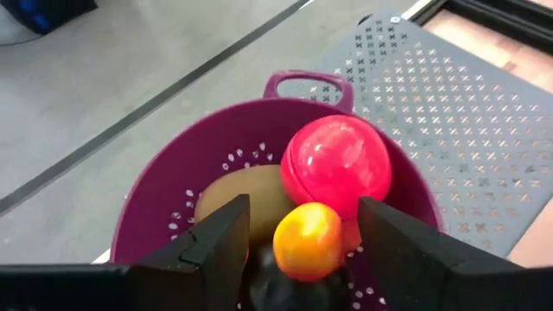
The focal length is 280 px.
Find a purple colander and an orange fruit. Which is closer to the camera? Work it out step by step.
Purple colander: pixel (216, 130), depth: about 16.6 cm
Orange fruit: pixel (308, 242), depth: about 10.7 cm
Comparison: 10.7 < 16.6
Answer: orange fruit
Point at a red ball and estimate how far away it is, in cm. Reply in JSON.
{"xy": [336, 164], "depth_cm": 12.5}
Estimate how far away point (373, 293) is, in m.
0.143
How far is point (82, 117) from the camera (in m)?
1.636
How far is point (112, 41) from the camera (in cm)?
193.8
